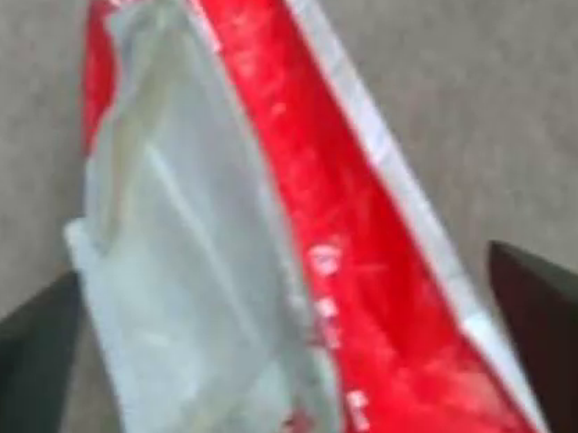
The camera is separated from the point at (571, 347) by 117 mm.
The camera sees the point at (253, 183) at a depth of 166 mm.
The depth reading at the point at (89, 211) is 189 mm.
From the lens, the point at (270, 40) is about 210 mm away.
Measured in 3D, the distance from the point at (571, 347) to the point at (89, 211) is 127 mm.
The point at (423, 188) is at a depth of 208 mm.
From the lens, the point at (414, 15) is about 225 mm away.
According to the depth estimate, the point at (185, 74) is 175 mm from the camera.
